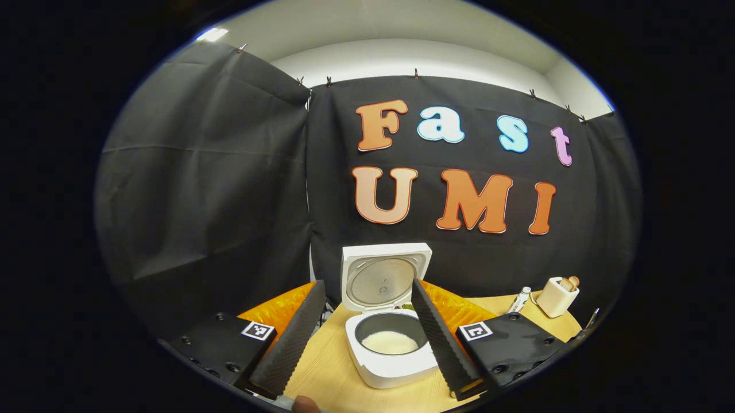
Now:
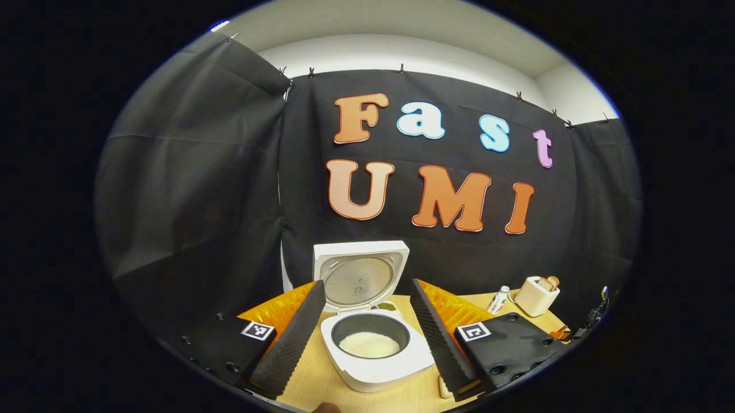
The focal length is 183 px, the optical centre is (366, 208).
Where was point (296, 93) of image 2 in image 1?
[317, 103]
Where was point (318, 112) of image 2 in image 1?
[340, 121]
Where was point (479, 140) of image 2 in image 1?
[499, 142]
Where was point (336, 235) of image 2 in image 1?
[364, 239]
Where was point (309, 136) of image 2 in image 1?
[334, 144]
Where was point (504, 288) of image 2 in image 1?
[526, 289]
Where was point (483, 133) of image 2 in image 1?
[502, 134]
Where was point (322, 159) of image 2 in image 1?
[347, 166]
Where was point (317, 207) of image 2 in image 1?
[344, 212]
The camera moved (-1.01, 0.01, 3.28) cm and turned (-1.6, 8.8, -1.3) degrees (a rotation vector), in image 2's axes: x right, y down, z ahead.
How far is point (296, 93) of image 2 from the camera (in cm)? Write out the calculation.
Same point in image 1: (317, 103)
Lens distortion: too large to triangulate
Depth by eye: about 87.4 cm
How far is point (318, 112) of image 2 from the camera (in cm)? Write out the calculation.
Same point in image 1: (340, 121)
Lens distortion: too large to triangulate
Depth by eye: about 87.2 cm
